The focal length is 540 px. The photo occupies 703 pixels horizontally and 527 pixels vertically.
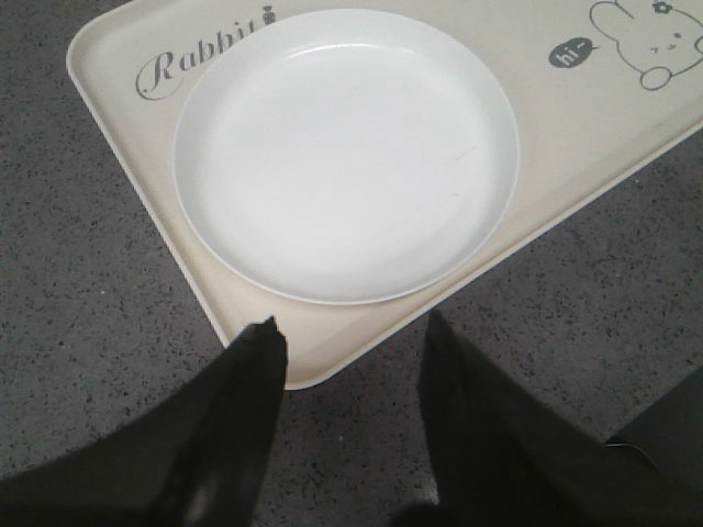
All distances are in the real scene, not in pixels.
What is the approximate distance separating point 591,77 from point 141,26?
0.919 ft

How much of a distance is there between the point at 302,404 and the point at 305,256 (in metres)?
0.074

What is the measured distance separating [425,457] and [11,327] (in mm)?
212

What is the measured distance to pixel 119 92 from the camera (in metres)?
0.328

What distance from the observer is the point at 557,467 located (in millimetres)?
69

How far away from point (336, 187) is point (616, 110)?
0.166m

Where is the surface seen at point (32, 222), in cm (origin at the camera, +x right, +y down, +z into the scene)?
(-17.4, -0.9, 29.6)

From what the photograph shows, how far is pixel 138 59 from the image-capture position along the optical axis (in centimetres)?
33.8

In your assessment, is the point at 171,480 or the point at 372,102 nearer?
the point at 171,480

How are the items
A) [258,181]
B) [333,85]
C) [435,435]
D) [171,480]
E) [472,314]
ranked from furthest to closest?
[333,85] → [258,181] → [472,314] → [435,435] → [171,480]

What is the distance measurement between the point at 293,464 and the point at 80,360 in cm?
11.6

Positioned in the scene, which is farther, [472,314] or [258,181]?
[258,181]

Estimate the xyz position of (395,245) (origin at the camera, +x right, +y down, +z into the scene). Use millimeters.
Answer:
(23, 3, 281)

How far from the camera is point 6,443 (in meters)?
0.250

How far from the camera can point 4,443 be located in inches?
9.83

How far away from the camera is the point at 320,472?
240mm

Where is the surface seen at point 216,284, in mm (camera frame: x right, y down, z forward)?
(-69, 23, 276)

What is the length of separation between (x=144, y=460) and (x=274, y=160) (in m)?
0.248

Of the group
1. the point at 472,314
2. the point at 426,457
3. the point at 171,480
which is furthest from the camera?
the point at 472,314

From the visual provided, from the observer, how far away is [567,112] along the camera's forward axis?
31.0cm

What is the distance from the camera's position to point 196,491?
73 mm

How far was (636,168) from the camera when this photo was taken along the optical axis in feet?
0.955

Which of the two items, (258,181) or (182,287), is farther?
(258,181)
